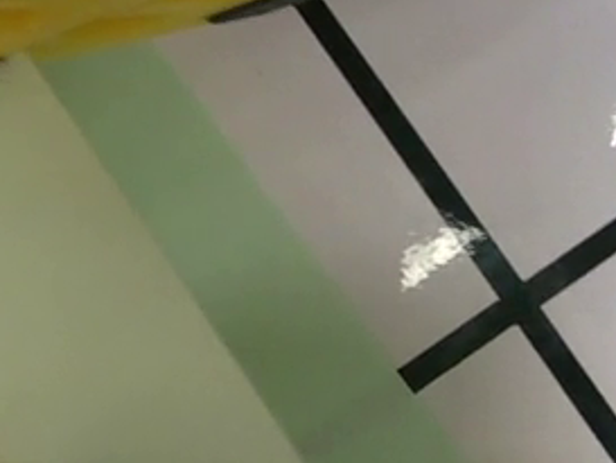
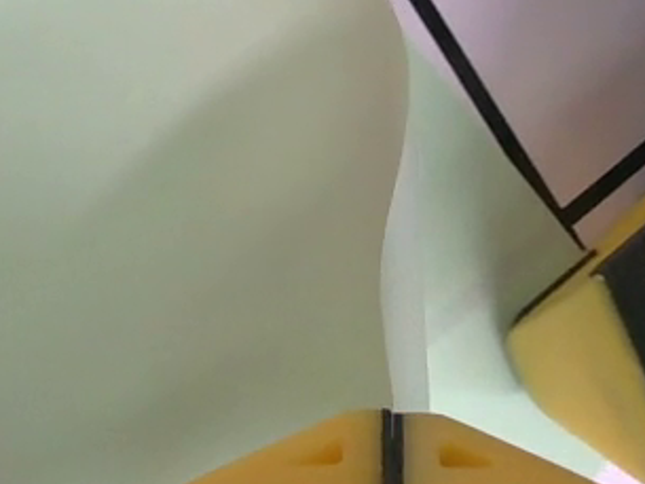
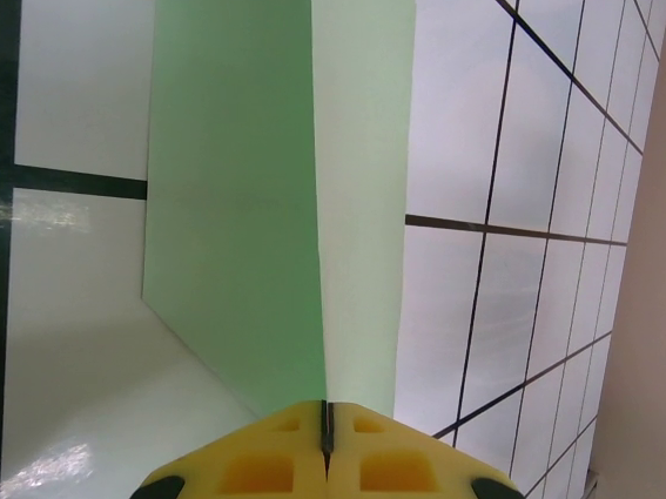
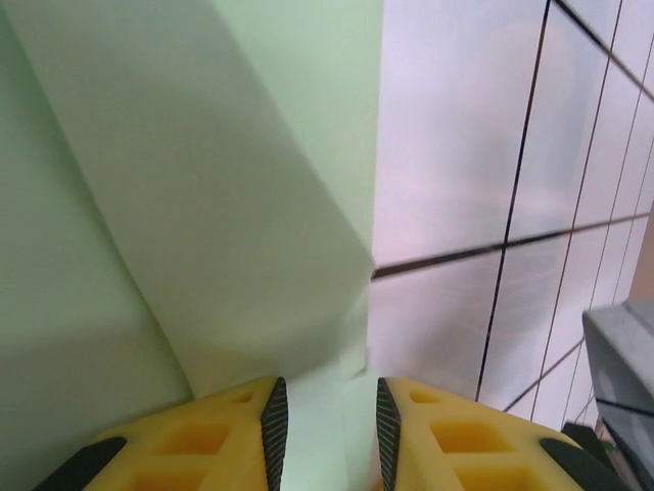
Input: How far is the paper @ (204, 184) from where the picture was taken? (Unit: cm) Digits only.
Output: 7.3
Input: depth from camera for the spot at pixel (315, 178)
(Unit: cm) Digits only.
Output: 9.1
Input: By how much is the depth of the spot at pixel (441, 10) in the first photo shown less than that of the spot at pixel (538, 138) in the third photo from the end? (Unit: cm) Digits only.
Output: 2.7
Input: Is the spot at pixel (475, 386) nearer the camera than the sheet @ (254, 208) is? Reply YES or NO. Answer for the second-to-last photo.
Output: NO
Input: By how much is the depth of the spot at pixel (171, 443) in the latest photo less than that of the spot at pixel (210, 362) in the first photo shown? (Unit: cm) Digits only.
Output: 5.3
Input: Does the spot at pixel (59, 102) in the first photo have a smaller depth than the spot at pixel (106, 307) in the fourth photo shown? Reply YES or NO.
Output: NO
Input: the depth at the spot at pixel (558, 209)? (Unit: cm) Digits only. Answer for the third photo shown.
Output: 31.2
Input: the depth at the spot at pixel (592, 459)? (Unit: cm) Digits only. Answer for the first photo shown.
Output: 12.1
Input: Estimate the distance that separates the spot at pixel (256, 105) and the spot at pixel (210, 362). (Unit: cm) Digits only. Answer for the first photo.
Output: 3.6
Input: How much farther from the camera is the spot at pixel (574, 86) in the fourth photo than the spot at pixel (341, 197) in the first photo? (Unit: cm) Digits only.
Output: 7.1
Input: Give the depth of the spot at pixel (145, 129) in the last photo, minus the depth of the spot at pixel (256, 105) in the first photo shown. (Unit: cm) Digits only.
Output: -6.0
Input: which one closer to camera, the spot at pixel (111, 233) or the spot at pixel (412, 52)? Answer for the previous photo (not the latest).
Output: spot at pixel (111, 233)
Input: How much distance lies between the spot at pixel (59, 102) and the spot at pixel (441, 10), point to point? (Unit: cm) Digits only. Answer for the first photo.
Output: 5.5
